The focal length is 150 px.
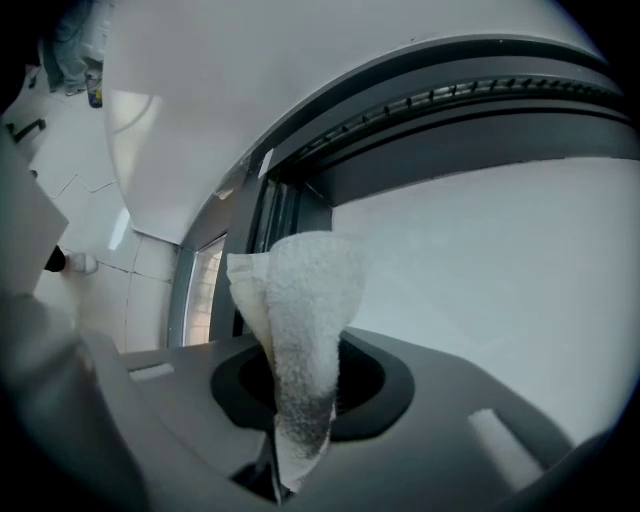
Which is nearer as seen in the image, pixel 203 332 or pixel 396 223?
pixel 396 223

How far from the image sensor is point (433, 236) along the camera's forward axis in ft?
0.365

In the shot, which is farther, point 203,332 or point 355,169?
point 203,332

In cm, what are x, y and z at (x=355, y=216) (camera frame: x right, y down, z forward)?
(3.7, -4.0, 15.8)

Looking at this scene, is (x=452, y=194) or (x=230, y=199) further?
(x=230, y=199)

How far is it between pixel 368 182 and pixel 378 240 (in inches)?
2.27

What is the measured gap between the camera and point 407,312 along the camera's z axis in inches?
4.55

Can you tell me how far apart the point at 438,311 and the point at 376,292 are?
0.180ft

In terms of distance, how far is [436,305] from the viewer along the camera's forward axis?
99 millimetres

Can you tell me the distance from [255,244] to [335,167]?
0.315 ft

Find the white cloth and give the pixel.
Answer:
(299, 310)

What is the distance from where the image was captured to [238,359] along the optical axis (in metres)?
0.059

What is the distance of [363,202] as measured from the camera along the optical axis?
0.510 feet

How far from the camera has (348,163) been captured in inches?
4.67

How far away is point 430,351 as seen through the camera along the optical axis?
6.3 centimetres

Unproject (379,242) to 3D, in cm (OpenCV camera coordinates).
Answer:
(5.6, -1.1, 13.9)

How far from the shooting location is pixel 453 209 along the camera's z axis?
0.337 feet

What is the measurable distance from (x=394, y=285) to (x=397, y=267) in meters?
0.018
